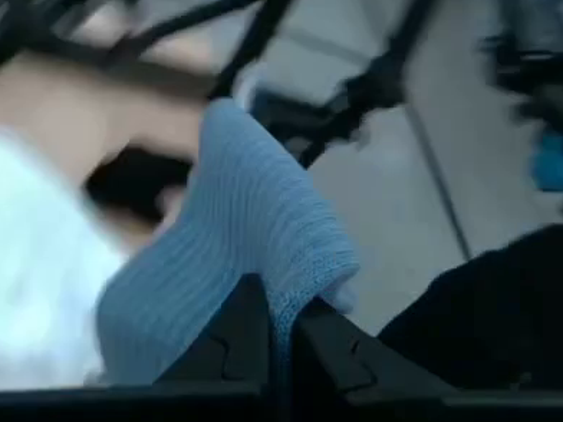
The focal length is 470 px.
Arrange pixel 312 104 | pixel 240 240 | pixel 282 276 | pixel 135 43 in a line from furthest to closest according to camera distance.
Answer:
pixel 312 104 → pixel 135 43 → pixel 240 240 → pixel 282 276

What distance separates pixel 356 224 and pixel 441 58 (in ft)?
7.227

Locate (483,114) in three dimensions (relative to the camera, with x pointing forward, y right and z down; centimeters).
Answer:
(366.1, 148.7, -72.4)

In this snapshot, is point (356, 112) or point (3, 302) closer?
point (3, 302)

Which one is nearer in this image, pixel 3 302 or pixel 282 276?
pixel 282 276

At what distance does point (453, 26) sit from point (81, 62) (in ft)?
14.112

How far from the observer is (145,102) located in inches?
27.97

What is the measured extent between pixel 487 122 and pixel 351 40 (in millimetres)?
1216

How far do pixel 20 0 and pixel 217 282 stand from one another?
245mm

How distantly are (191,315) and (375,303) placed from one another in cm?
201.5

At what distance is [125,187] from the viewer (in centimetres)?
59.1

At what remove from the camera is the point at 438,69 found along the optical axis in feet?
12.104

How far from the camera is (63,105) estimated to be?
0.628 meters

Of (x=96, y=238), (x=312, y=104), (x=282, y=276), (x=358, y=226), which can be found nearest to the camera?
(x=282, y=276)

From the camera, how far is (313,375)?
73 millimetres

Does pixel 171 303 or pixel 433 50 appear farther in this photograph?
pixel 433 50

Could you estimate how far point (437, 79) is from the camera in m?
3.596

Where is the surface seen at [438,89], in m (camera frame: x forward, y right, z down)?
(3.508, 1.119, -0.877)

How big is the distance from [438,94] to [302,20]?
114.0 centimetres

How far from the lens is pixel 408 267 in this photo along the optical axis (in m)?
2.294

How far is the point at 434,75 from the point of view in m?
3.614

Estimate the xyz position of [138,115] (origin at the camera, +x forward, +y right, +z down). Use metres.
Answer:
(0.689, -0.219, -0.146)

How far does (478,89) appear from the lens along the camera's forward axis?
385.9 cm
